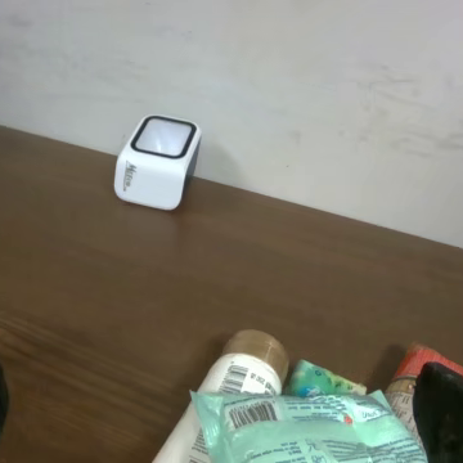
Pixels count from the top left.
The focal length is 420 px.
<question>Before I do anything, I need to know how wide the small white box is.
[A] 9 cm [B] 5 cm</question>
<answer>[A]</answer>
<question>Which lies at the greater depth: the small white box or the green packet near [261, 428]?
[A] the green packet [B] the small white box</question>
<answer>[B]</answer>
